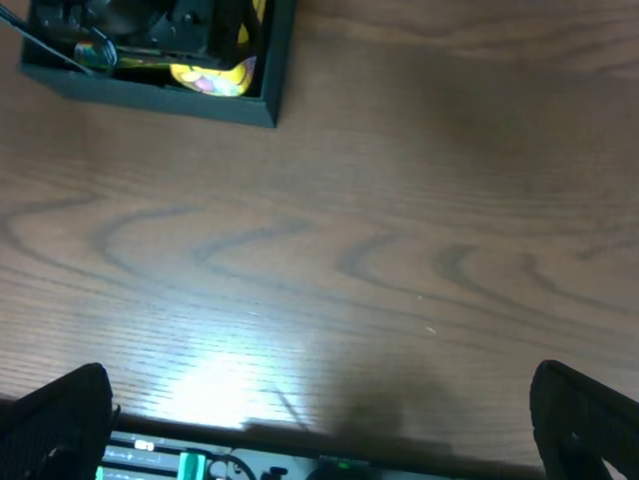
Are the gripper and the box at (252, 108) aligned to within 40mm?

no

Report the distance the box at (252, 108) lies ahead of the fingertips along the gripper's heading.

around 0.305m

